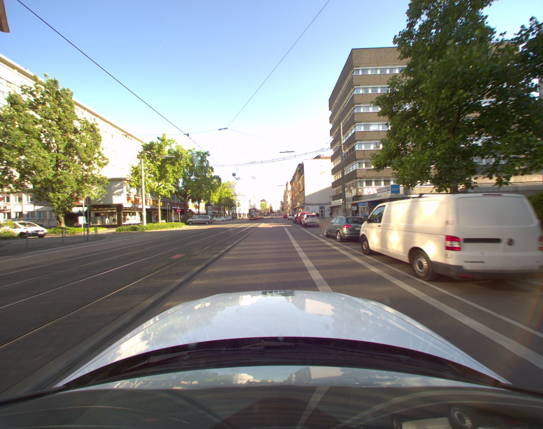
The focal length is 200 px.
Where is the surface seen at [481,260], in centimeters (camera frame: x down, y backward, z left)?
(87, -379, -385)

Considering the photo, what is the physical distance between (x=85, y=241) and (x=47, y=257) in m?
8.01

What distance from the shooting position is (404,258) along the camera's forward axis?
17.3 feet

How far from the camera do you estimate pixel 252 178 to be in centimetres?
2239

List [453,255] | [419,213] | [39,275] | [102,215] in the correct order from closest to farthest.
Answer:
[453,255] → [419,213] → [39,275] → [102,215]

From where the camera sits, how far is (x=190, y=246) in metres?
9.63

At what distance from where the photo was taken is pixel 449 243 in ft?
13.2

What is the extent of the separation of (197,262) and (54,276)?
332 cm

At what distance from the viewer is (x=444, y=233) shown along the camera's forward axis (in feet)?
13.3

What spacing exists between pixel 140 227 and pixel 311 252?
91.7 ft

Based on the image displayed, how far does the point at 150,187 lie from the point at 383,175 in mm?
37311

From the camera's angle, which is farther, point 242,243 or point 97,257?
point 242,243

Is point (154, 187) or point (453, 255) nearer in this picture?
point (453, 255)

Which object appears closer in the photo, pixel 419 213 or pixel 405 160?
pixel 419 213

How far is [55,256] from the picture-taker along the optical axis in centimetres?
883

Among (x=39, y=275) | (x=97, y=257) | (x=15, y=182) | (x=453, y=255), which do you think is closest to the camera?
(x=453, y=255)

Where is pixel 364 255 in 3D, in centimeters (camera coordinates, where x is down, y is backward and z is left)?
(151, -733, -323)

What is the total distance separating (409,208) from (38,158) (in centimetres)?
4109

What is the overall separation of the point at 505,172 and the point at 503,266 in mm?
7287

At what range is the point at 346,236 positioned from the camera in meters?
10.6

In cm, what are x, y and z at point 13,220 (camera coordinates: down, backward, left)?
(71, -2001, 2579)

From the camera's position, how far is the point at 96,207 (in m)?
34.0

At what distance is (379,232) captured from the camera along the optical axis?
21.4 feet
